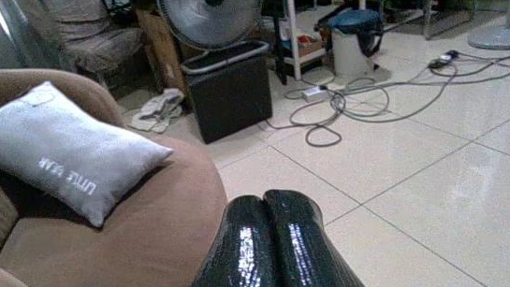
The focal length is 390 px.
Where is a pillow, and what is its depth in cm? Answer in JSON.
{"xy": [85, 161], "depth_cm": 81.4}
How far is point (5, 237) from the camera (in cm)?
88.5
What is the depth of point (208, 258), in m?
0.075
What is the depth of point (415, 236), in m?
1.132
